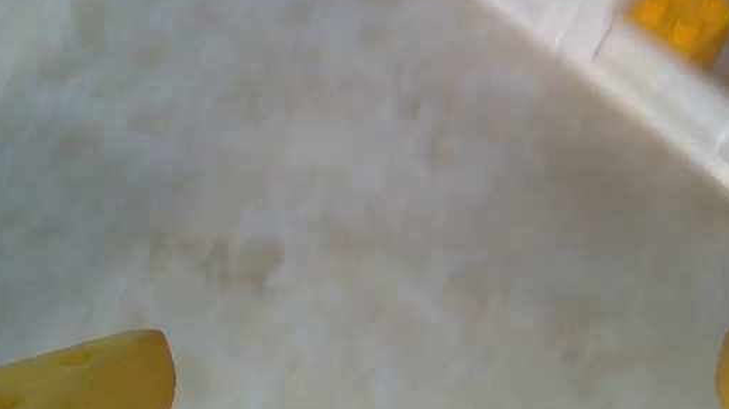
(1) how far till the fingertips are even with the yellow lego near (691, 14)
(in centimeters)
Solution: 15.5
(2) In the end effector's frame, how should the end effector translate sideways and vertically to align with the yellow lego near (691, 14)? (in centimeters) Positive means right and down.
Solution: +10.0, -2.4
